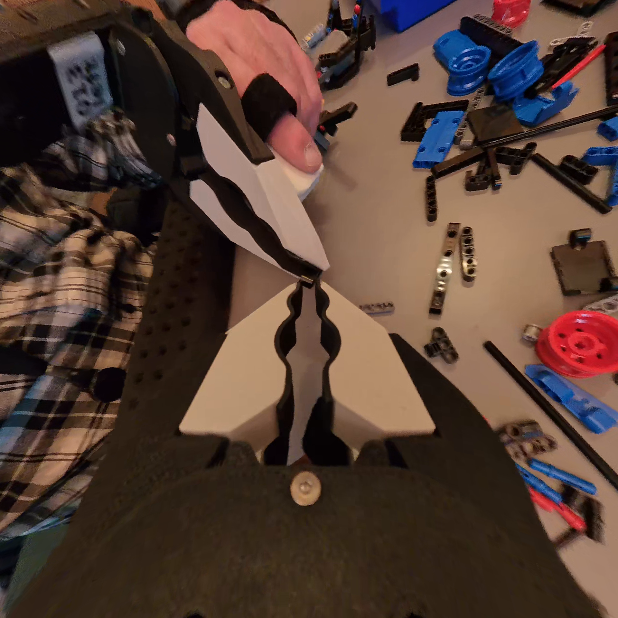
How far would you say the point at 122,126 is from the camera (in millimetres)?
323

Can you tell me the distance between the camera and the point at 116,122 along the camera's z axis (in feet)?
1.048

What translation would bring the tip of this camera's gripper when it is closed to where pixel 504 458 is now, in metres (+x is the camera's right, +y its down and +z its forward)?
(0.043, 0.048, -0.094)

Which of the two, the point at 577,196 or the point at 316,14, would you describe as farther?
the point at 316,14

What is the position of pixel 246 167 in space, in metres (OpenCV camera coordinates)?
(-0.032, -0.072, 0.131)

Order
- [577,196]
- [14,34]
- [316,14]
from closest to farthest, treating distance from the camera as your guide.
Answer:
[14,34] < [577,196] < [316,14]

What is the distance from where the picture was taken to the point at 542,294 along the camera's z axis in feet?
0.511

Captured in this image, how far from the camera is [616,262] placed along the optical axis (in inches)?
5.83

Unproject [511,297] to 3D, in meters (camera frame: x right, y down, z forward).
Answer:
(0.126, -0.007, 0.161)

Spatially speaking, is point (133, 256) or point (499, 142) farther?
point (133, 256)

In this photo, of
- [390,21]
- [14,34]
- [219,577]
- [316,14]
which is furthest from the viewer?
[316,14]

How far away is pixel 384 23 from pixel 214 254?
36.5 cm

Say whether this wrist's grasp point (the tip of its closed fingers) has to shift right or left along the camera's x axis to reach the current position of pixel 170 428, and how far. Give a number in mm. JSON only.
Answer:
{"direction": "left", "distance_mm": 34}

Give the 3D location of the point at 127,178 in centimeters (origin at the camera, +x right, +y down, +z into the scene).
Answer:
(-25.0, -18.0, 35.7)

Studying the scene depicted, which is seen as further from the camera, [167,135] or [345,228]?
[345,228]

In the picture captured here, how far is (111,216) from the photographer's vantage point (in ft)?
1.741

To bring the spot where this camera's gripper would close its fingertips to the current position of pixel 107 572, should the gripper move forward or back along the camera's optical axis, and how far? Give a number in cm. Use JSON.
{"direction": "back", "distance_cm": 11.3}

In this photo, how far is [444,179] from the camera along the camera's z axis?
8.30 inches

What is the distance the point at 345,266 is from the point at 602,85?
0.227 metres

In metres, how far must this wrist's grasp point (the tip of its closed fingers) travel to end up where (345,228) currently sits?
0.100

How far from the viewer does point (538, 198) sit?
178 millimetres

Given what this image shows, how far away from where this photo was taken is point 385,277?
7.80 inches

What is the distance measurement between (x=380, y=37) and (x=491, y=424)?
43.5 centimetres

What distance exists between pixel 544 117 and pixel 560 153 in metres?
0.030

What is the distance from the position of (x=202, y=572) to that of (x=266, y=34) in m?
0.227

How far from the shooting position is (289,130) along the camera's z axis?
0.139 metres

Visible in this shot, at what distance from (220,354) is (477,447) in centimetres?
7.5
